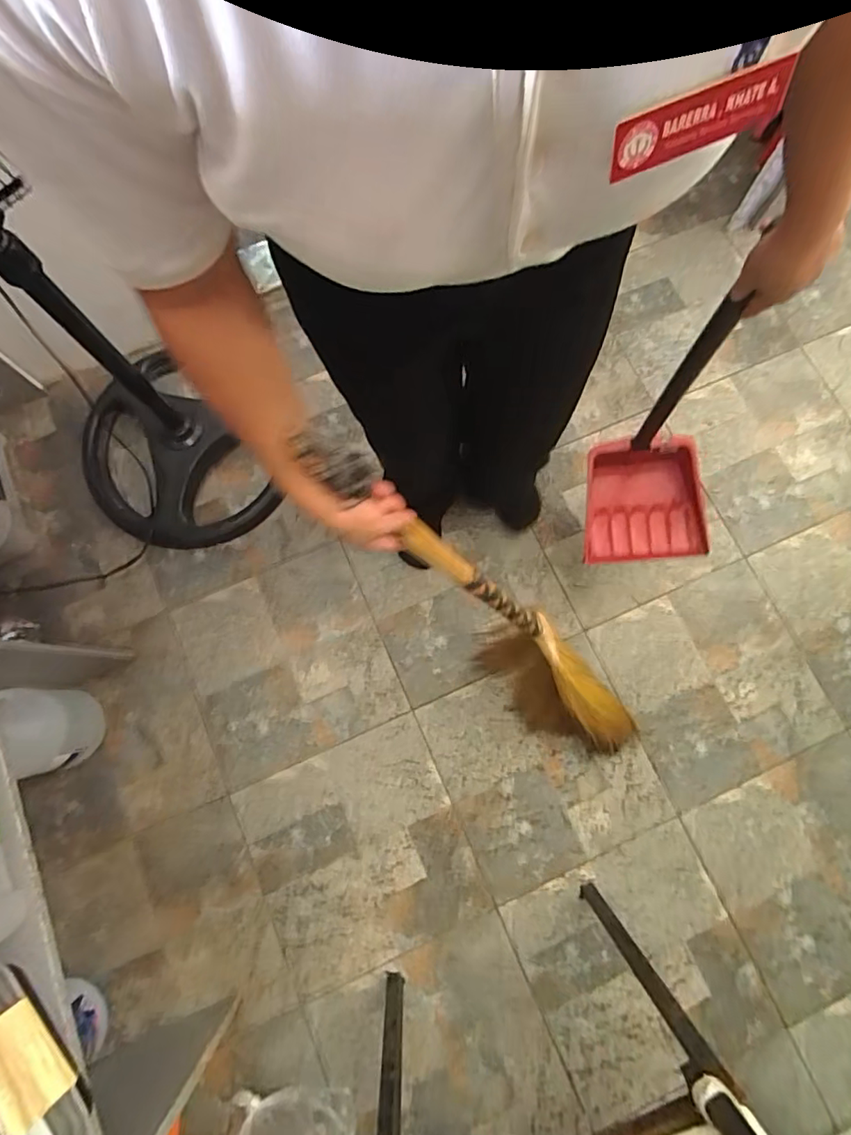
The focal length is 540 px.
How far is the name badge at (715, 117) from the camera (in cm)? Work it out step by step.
Opposite edges: (612, 156), (790, 78)
True size ≈ 7.3 cm
Size in pixels = √((790 - 612)² + (156 - 78)²) = 194 px
Depth = focal length × true size / size in pixels = 540 × 7.3 / 194 = 20.3 cm
